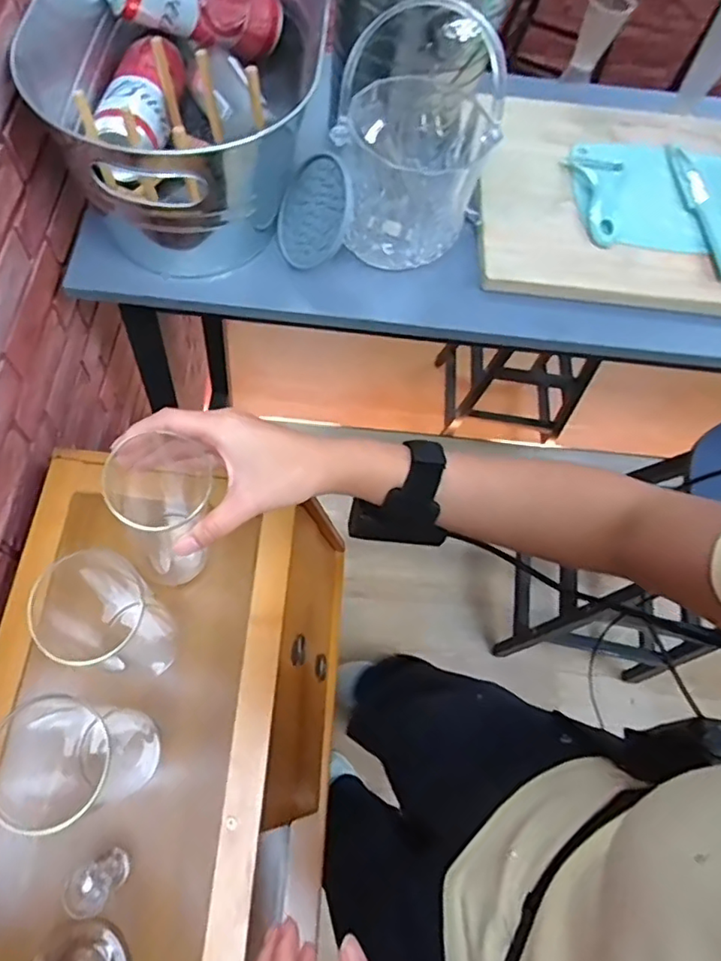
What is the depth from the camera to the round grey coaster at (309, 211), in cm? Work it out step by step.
Opposite edges: (331, 153), (300, 270)
True span across the line of sight: about 10.8 cm
Span in the image = sqrt((331 - 300)^2 + (270 - 153)^2) = 121 px
Focal length: about 590 px
Distance from the camera = focal length * true span / span in the image = 590 * 10.8 / 121 = 52.7 cm
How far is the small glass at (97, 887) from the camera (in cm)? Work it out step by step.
Opposite edges: (123, 849), (69, 916)
True span across the line of sight: about 5.9 cm
Span in the image = sqrt((123 - 69)^2 + (916 - 849)^2) = 86 px
Distance from the camera = focal length * true span / span in the image = 590 * 5.9 / 86 = 40.5 cm
